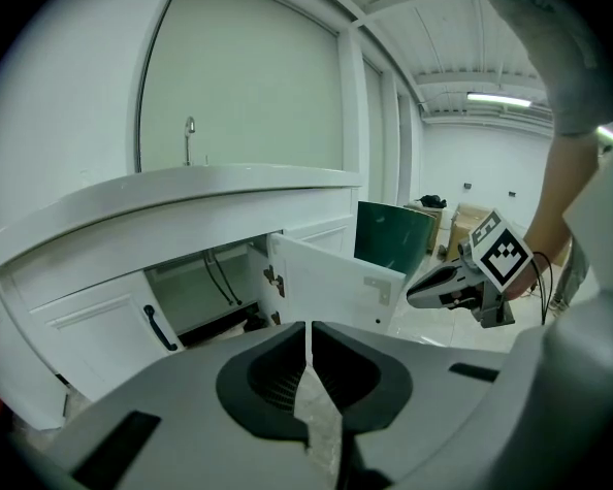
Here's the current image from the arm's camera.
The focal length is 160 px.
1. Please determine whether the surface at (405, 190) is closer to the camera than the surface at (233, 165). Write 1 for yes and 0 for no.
0
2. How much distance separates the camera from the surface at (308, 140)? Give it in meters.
1.071 m or so.
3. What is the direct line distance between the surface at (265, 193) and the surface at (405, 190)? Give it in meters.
Straight line: 3.108 m.
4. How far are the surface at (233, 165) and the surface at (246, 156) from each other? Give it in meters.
roughly 0.731 m
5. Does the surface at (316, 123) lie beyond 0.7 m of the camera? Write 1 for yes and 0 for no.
1
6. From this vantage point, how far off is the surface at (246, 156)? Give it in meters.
That's 0.816 m.
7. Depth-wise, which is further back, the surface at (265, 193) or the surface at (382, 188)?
The surface at (382, 188) lies farther out.
